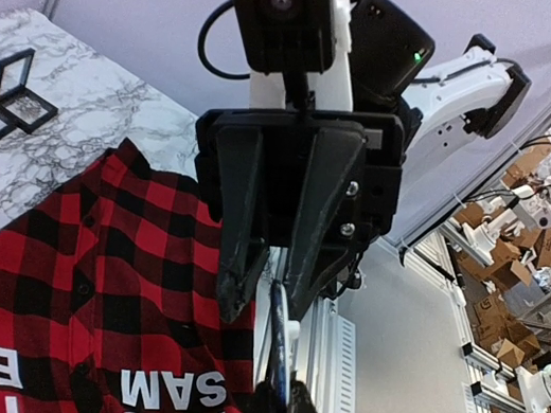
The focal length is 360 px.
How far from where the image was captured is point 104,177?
1.341ft

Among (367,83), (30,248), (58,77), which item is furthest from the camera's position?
(58,77)

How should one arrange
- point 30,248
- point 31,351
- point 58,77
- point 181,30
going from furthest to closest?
1. point 181,30
2. point 58,77
3. point 30,248
4. point 31,351

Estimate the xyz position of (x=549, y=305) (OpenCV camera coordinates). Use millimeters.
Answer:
(2540, 913, 2607)

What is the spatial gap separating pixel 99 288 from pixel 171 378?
0.364 ft

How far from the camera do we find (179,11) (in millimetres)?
627

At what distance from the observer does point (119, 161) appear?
0.44 metres

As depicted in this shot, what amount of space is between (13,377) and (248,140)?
26.4cm

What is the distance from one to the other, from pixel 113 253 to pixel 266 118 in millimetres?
262

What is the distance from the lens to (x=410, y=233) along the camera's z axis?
847mm

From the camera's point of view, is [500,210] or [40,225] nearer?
[40,225]

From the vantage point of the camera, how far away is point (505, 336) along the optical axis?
98.24 inches

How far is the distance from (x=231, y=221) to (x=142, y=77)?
2.325 feet

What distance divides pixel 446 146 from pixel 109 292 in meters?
0.45

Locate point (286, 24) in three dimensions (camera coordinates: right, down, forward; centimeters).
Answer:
(0.4, -6.6, 12.1)

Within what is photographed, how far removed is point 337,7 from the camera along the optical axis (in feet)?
0.41

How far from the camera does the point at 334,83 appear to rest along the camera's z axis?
0.567ft

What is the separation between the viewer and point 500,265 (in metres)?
3.55

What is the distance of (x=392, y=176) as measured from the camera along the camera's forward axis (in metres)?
0.17

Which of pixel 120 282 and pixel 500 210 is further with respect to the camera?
pixel 500 210

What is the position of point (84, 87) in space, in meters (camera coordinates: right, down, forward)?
(-0.319, -0.199, 0.525)

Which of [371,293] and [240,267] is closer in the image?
[240,267]

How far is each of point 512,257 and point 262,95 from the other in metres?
4.32
